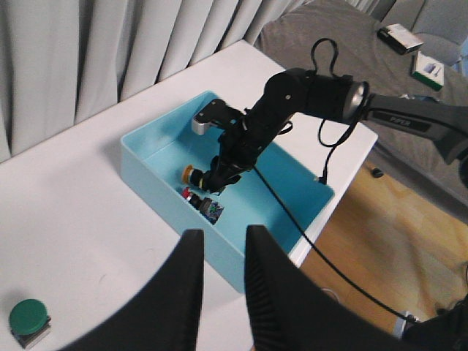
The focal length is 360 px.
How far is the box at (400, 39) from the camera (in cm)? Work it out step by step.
True size ≈ 13.6 cm
Opposite edges: (386, 27), (414, 50)
Size in the image = √((414 − 386)² + (50 − 27)²) = 36 px
Distance = focal length × true size / size in the image = 360 × 13.6 / 36 = 136.0 cm
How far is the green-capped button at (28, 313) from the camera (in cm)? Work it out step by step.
True size ≈ 3.8 cm
Opposite edges: (28, 299), (28, 334)
Size in the image = 334 − 299 = 35 px
Distance = focal length × true size / size in the image = 360 × 3.8 / 35 = 39.1 cm
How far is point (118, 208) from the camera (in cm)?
60.7
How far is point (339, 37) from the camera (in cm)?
127.9
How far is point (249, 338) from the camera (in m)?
0.555
